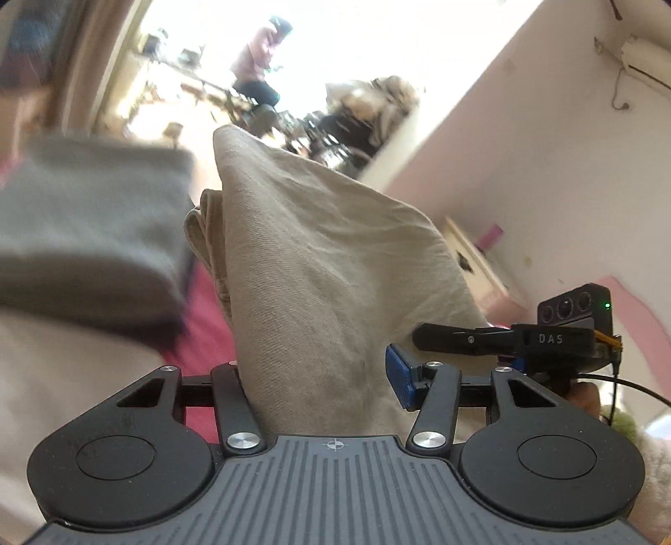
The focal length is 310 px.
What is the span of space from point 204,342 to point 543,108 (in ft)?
6.209

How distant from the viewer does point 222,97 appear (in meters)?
2.208

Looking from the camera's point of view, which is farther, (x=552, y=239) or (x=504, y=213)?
(x=504, y=213)

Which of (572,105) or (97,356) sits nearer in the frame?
(97,356)

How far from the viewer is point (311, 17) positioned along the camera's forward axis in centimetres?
200.1

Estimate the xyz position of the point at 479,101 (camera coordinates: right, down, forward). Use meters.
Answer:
(0.695, -0.890, 1.251)

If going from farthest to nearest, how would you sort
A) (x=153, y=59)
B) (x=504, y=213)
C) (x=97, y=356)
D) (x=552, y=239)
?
1. (x=504, y=213)
2. (x=552, y=239)
3. (x=153, y=59)
4. (x=97, y=356)

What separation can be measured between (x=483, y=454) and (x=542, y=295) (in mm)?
1748

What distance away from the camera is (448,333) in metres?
0.182

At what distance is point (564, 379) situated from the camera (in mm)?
180

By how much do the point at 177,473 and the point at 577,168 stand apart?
2.039 metres

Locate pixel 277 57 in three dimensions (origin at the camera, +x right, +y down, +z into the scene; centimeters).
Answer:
(-45.0, -176.8, 199.8)

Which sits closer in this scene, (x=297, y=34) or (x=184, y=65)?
(x=184, y=65)

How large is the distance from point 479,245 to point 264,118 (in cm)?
139.5

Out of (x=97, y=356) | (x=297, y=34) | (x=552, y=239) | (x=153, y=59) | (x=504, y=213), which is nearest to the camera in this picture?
(x=97, y=356)

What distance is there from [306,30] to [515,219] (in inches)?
88.43

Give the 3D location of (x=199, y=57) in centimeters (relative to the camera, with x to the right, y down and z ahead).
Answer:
(-67.3, -112.7, 118.3)

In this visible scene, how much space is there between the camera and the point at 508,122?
1337 mm

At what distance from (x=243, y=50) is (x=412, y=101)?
1.330 metres

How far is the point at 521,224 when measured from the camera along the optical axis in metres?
1.621

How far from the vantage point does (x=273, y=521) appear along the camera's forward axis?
0.132ft

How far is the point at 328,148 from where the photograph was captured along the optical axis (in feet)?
5.770

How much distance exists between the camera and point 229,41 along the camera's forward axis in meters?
1.852
